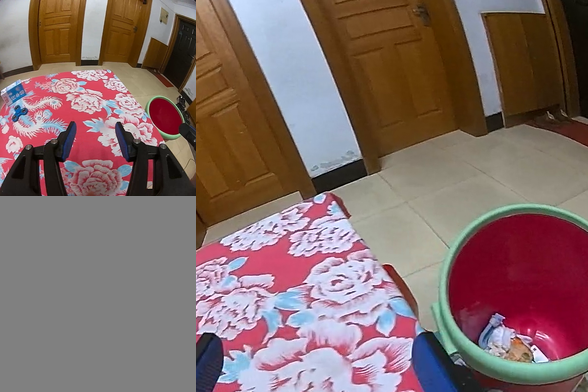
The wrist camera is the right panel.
Report the depth value at the red flowered tablecloth at pixel (305, 358). Reply in plain English. Answer: Somewhere near 25 centimetres.
Report the depth value at the point at (342, 43). Reply in plain English. Answer: Somewhere near 180 centimetres.
Report the depth value at the point at (232, 272). Reply in plain English. Answer: Somewhere near 40 centimetres.
Report the depth value at the point at (201, 18). Reply in plain English. Answer: Somewhere near 139 centimetres.
Report the depth value at the point at (499, 98). Reply in plain English. Answer: Somewhere near 213 centimetres.
Report the depth value at the point at (517, 117). Reply in plain English. Answer: Somewhere near 222 centimetres.
